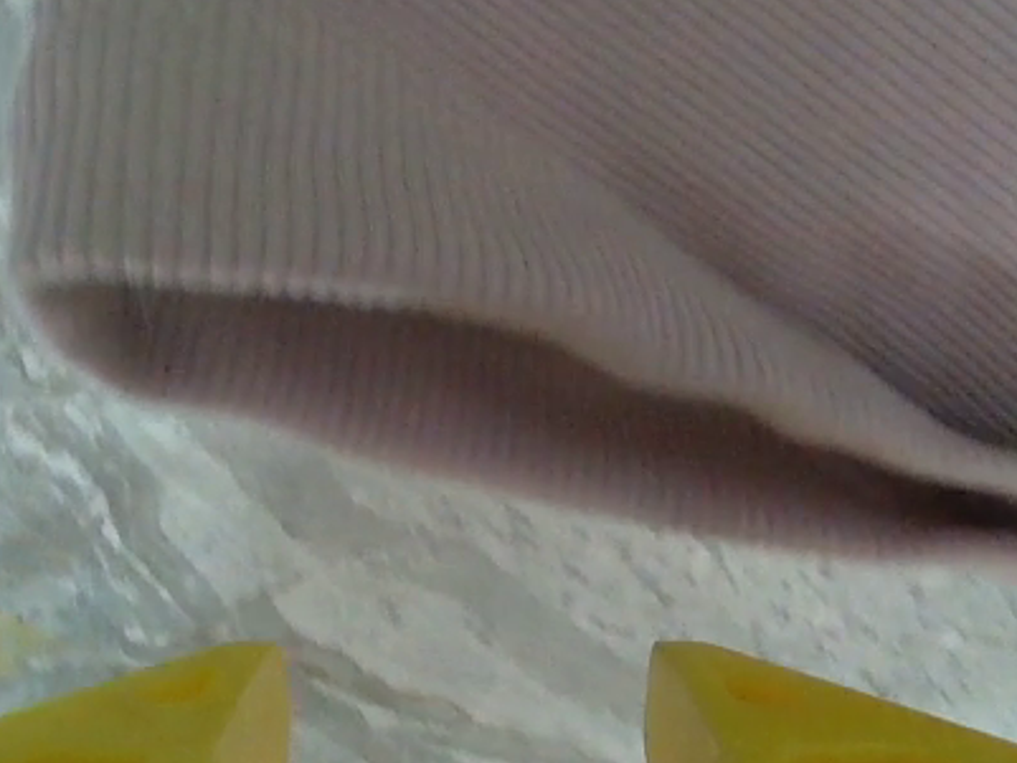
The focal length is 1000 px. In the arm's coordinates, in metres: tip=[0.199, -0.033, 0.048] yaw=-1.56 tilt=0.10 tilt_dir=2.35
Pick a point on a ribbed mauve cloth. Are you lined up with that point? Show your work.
Ribbed mauve cloth: at (688, 120)
Spot straight below the gripper: (486, 448)
Offset right in the image ≈ 0.020 m
Offset up in the image ≈ 0.044 m
Image right, in the arm's axes = (cos(yaw), sin(yaw)) = (cos(-1.56), sin(-1.56)) = (0.011, -1.000)
Image up, in the arm's axes = (-sin(yaw), cos(yaw)) = (1.000, 0.011)
Move = offset right × image right + offset up × image up = 0.020 × (0.011, -1.000) + 0.044 × (1.000, 0.011) = (0.044, -0.020) m
New position = tip + move = (0.199, -0.033) + (0.044, -0.020) = (0.243, -0.053) m
Length of the move = √(0.044² + (-0.020)²) = 0.048 m
Lined up (within 0.02 m)? 0.048 ≥ 0.02, so no
